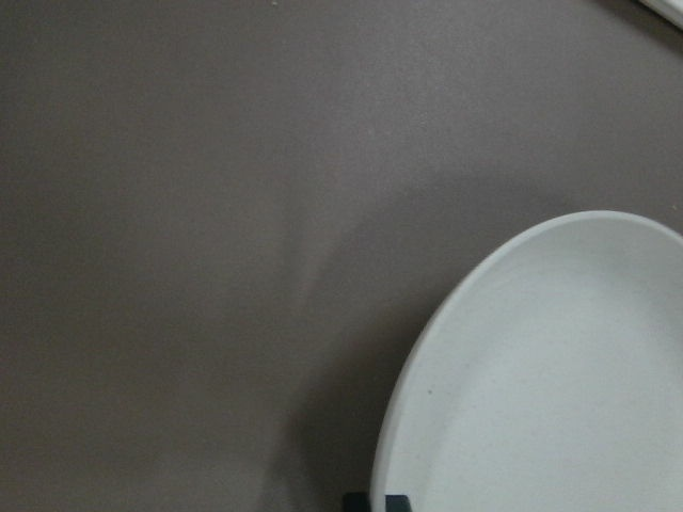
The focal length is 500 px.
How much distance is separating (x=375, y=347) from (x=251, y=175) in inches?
3.14

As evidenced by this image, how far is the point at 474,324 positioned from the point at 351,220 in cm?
6.2

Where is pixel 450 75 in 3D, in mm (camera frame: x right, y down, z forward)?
(48, -81, 219)

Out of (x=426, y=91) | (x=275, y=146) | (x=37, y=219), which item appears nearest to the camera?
(x=37, y=219)

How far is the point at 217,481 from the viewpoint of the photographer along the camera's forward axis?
166 millimetres

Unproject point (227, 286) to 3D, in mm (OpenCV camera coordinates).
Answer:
(-40, 10, 175)

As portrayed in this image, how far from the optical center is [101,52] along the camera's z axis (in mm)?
171

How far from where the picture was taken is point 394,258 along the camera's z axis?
19.8 cm

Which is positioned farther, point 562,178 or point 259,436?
point 562,178

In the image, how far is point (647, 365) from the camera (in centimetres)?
22.1

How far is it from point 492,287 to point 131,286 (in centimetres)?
13.0

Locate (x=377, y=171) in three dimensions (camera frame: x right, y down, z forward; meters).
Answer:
(0.014, -0.036, 0.201)

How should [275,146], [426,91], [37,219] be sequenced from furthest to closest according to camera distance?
[426,91] > [275,146] > [37,219]

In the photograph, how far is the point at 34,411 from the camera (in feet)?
0.496

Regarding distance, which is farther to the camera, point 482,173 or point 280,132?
point 482,173

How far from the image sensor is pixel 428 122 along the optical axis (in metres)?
0.212

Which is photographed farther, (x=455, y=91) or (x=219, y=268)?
(x=455, y=91)

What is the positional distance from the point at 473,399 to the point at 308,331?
0.222 feet

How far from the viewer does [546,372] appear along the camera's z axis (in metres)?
0.202

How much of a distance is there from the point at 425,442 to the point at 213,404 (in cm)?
7.6

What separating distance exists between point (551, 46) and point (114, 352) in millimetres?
236

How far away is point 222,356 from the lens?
0.562 feet

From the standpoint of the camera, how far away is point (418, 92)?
8.37 inches
